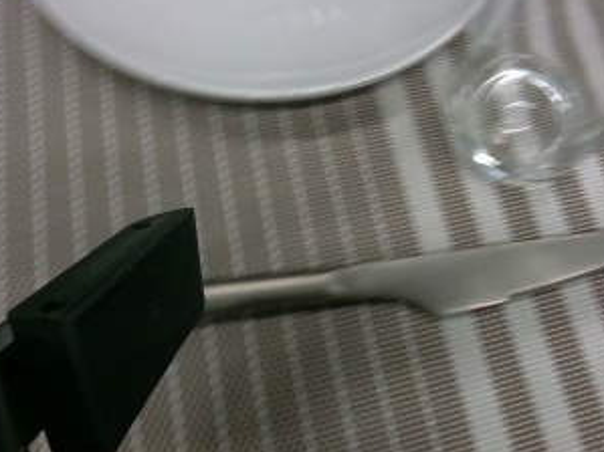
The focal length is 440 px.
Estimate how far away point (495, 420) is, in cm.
14.3
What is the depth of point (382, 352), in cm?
14.7
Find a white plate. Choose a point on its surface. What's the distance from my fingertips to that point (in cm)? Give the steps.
Where the fingertips would meet: at (403, 243), depth ≈ 11.4 cm
White plate: at (257, 37), depth ≈ 16.9 cm
Forward = object depth - fingertip depth = 16.9 - 11.4 = 5.5 cm
Right of the fingertips ≈ -5.2 cm
Down from the fingertips ≈ -7.6 cm
Straight-line distance = √(forward² + right² + down²) = √(5.5² + (-5.2)² + (-7.6)²) = 10.7 cm
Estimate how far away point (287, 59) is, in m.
0.163
